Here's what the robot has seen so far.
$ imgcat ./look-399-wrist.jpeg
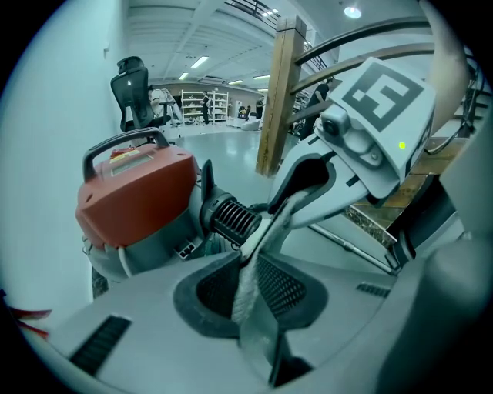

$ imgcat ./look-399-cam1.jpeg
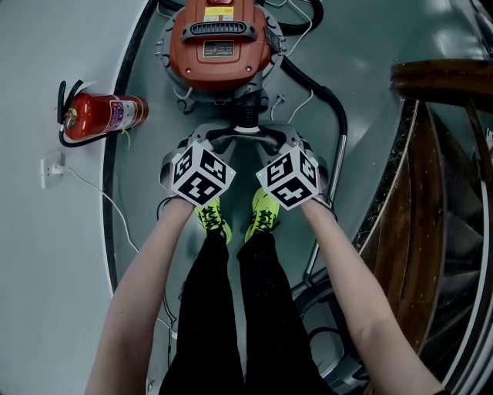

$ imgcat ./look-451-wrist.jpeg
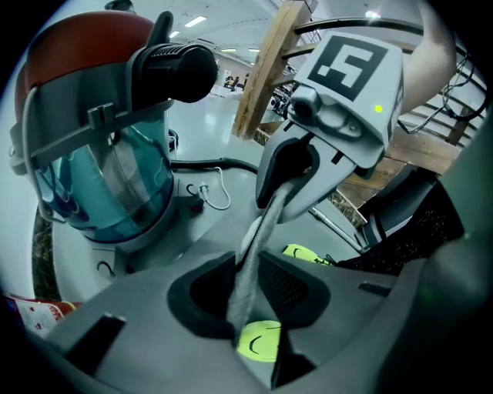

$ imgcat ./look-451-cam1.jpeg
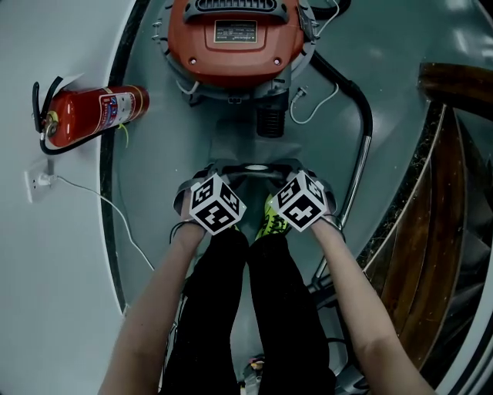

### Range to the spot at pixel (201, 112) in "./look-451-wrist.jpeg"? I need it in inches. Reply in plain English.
In camera coordinates, the spot at pixel (201, 112) in "./look-451-wrist.jpeg" has a depth of 44.1 inches.

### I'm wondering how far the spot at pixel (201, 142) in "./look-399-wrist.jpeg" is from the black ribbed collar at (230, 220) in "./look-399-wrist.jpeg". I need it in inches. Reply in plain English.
Taking depth into account, the black ribbed collar at (230, 220) in "./look-399-wrist.jpeg" and the spot at pixel (201, 142) in "./look-399-wrist.jpeg" are 79.2 inches apart.

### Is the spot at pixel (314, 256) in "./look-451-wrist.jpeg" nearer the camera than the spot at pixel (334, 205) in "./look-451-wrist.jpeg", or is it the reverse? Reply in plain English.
Checking the spot at pixel (314, 256) in "./look-451-wrist.jpeg" against the spot at pixel (334, 205) in "./look-451-wrist.jpeg", the one with less depth is the spot at pixel (314, 256) in "./look-451-wrist.jpeg".

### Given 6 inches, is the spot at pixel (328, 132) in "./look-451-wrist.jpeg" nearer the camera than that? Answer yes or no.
Yes.

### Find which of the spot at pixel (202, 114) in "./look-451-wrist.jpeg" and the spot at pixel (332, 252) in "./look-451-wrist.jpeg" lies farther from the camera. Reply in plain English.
As for the spot at pixel (202, 114) in "./look-451-wrist.jpeg" and the spot at pixel (332, 252) in "./look-451-wrist.jpeg", the farther away is the spot at pixel (202, 114) in "./look-451-wrist.jpeg".

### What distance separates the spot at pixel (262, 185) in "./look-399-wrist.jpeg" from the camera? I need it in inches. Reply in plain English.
The camera is separated from the spot at pixel (262, 185) in "./look-399-wrist.jpeg" by 35.8 inches.

